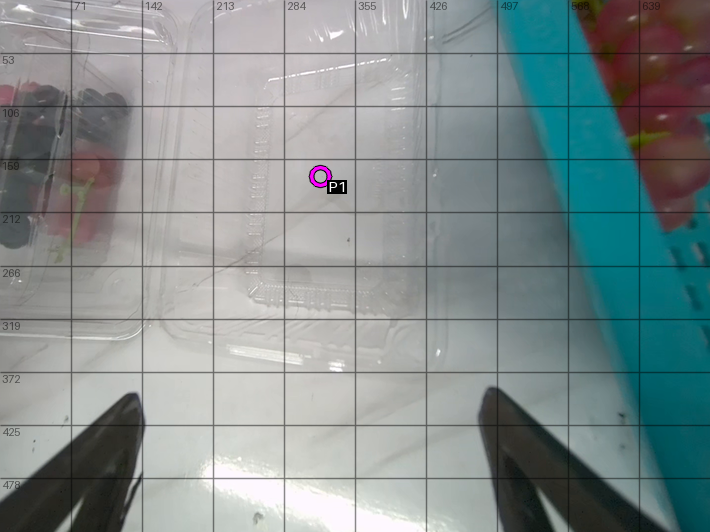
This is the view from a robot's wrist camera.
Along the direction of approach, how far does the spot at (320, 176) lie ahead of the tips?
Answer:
5.3 inches.
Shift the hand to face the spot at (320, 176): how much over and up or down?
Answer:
I'd say 0.3 inches right and 1.0 inches up.
